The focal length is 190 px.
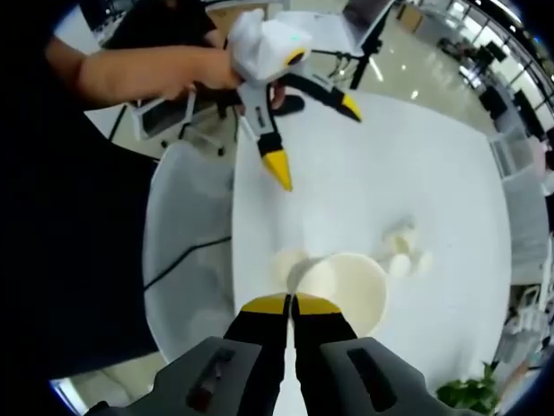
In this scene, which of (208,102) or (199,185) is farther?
(208,102)

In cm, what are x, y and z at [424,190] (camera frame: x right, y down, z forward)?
(40.4, -5.1, 40.9)

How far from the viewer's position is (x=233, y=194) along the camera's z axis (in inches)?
16.38

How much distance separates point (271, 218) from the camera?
40.1cm

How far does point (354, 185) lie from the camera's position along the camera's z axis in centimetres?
41.4

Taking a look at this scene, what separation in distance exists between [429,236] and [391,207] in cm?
15.0

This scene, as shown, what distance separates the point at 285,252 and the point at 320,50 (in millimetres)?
489

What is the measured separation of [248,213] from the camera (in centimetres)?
40.5

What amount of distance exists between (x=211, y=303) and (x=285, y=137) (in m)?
0.420

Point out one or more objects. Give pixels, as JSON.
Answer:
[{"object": "held cup", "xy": [347, 292]}]

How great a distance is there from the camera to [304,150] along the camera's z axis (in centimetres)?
43.7

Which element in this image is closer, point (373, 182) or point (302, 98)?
point (373, 182)

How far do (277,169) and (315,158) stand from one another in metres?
0.258

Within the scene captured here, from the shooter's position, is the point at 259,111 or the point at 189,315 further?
the point at 189,315

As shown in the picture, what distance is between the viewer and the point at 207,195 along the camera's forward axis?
37.4 cm

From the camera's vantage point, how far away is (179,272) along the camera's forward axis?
29.8 centimetres

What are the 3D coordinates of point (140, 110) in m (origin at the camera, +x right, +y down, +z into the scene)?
(-0.599, -0.417, 0.585)

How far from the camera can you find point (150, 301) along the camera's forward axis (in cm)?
23.1
